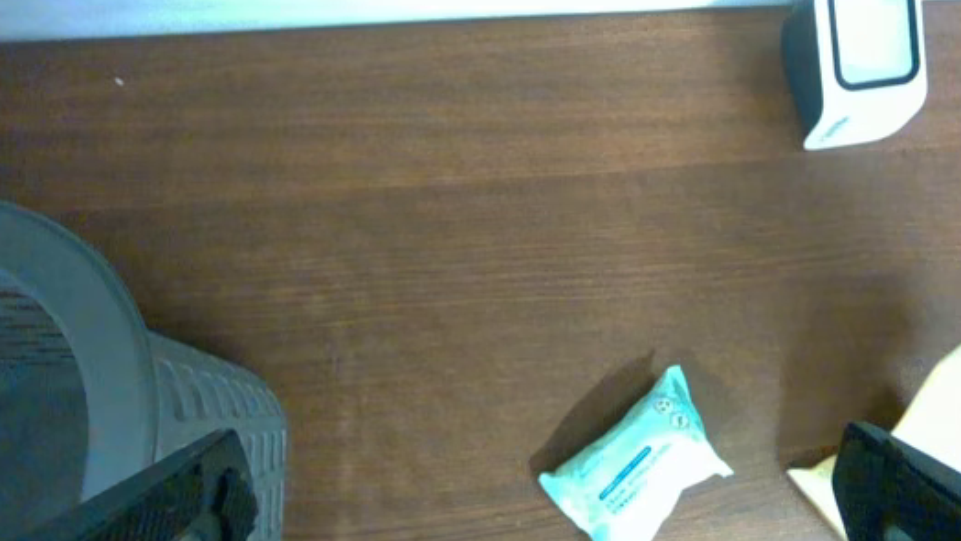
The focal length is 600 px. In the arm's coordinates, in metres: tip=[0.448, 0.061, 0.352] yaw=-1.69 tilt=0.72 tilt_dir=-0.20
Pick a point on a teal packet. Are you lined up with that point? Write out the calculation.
Teal packet: pixel (615, 486)
Spot straight below the gripper: (509, 419)
Error right in the image ≈ 0.075 m
Error up in the image ≈ -0.044 m
Image right, in the arm's axes = (cos(yaw), sin(yaw)) = (cos(-1.69), sin(-1.69)) = (-0.119, -0.993)
Image up, in the arm's axes = (-sin(yaw), cos(yaw)) = (0.993, -0.119)
Move = error right · image right + error up · image up = 0.075 · (-0.119, -0.993) + (-0.044) · (0.993, -0.119) = (-0.053, -0.069) m
Target = tip + move = (0.448, 0.061) + (-0.053, -0.069) = (0.395, -0.008) m
Distance to move = √((-0.053)² + (-0.069)²) = 0.087 m
Lined up (within 0.02 m)? 0.087 ≥ 0.02, so no
